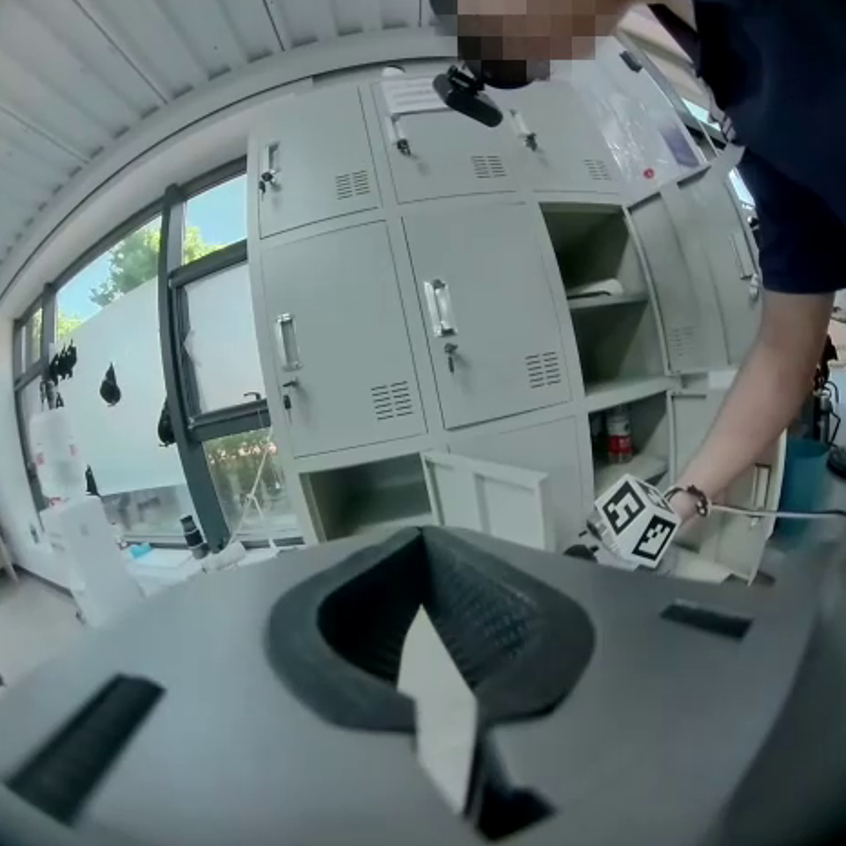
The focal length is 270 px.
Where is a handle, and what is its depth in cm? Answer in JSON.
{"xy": [438, 296], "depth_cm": 47.5}
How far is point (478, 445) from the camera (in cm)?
48.7
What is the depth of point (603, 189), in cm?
47.0
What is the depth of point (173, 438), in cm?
116.4
